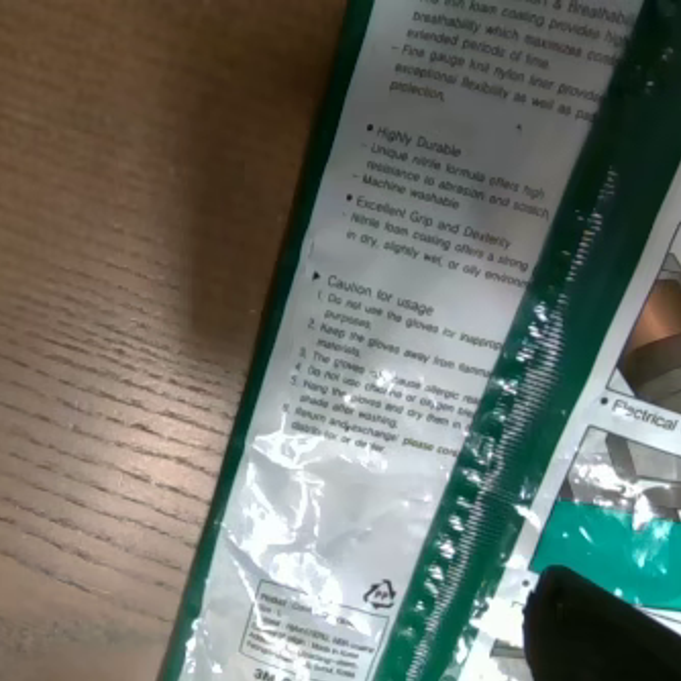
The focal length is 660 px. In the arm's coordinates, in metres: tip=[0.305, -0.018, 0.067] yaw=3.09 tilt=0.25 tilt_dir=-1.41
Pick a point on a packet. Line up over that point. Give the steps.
Packet: pixel (518, 416)
Going straight down, the gripper lands at: (262, 438)
Offset right in the image: about 0.061 m
Offset up in the image: about 0.010 m
Image right, in the arm's axes = (cos(yaw), sin(yaw)) = (cos(3.09), sin(3.09)) = (-0.999, 0.052)
Image up, in the arm's axes = (-sin(yaw), cos(yaw)) = (-0.052, -0.999)
Move = offset right * image right + offset up * image up = 0.061 * (-0.999, 0.052) + 0.010 * (-0.052, -0.999) = (-0.061, -0.007) m
Goal = tip + move = (0.305, -0.018) + (-0.061, -0.007) = (0.244, -0.025) m
Distance to move = sqrt((-0.061)^2 + (-0.007)^2) = 0.061 m
Lined up before the move (within 0.02 m)? 0.061 >= 0.02, so no
